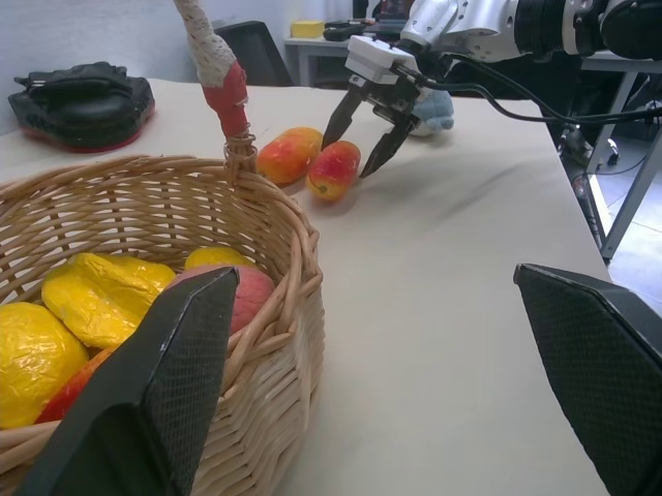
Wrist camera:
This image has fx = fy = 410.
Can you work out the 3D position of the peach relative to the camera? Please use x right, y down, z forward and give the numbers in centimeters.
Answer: (0.4, -7.4, 39.7)
